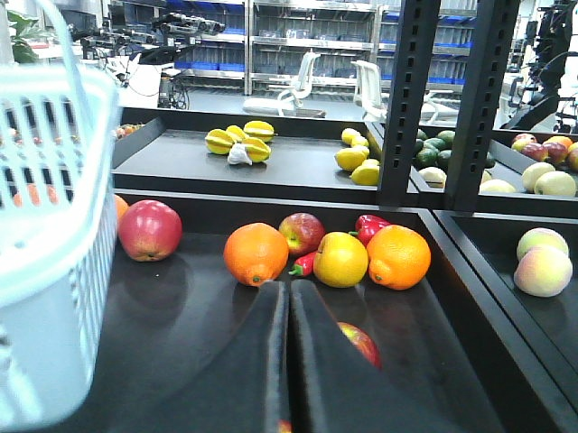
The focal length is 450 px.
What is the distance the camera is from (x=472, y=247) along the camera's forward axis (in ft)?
2.253

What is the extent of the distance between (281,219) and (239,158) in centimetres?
45.3

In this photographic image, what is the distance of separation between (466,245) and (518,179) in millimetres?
695

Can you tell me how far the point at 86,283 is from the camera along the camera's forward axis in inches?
11.58

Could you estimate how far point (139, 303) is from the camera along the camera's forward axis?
0.619 metres

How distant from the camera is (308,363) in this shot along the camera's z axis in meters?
0.080

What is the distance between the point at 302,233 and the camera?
729 mm

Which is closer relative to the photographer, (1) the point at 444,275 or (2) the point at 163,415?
(2) the point at 163,415

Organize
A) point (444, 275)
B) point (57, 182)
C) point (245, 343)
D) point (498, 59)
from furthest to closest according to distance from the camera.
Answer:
point (498, 59) > point (444, 275) > point (57, 182) > point (245, 343)

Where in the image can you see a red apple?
(359,345)

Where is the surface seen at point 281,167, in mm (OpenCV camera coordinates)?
(-13, -99, 1241)

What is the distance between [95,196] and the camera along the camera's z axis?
273 millimetres

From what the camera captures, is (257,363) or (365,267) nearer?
(257,363)

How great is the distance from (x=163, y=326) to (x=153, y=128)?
1023 millimetres

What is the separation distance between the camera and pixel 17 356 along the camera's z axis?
27.3cm

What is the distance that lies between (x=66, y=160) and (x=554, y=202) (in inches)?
34.33

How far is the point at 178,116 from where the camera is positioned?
5.159ft

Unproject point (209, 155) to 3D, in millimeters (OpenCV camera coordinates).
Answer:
(-224, -140, 1318)
